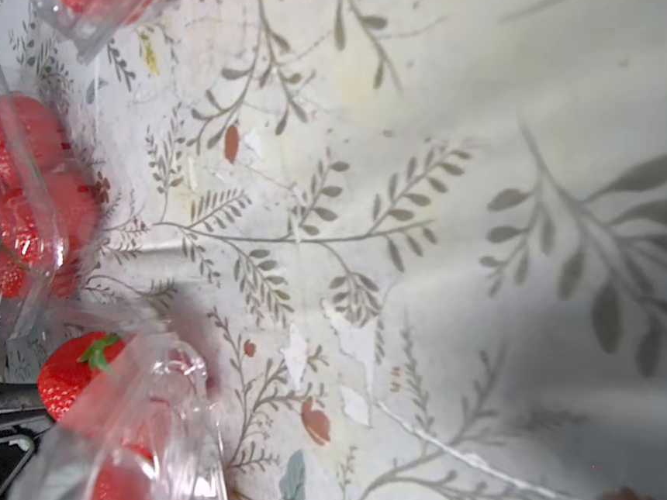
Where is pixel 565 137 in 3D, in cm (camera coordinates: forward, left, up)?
(9.0, -3.9, 1.8)

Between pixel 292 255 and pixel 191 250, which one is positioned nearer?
pixel 292 255

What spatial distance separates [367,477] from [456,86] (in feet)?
0.309

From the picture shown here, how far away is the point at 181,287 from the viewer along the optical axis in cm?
19.4

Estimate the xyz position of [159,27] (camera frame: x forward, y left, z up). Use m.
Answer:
(0.175, 0.059, 0.069)

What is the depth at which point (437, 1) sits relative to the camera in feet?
0.335

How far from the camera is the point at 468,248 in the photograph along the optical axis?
0.348 feet

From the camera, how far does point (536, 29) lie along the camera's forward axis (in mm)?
90

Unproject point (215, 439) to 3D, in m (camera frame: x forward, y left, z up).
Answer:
(0.193, 0.044, -0.066)

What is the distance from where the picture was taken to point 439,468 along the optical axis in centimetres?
12.0

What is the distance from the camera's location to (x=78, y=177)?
0.749ft

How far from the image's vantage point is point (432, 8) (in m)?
0.103

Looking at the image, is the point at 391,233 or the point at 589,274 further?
the point at 391,233

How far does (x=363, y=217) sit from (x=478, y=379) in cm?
4.3

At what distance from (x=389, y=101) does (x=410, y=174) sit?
0.015m

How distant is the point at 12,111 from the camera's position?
0.219m

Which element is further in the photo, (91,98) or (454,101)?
(91,98)

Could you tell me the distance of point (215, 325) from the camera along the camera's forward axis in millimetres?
181

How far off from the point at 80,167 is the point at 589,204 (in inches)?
8.93

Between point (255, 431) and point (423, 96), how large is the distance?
11.7 centimetres

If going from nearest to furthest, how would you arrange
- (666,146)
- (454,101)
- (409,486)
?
(666,146), (454,101), (409,486)

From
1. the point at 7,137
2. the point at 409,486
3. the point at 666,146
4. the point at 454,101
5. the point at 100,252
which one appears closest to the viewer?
the point at 666,146

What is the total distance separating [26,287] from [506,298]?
20.8cm
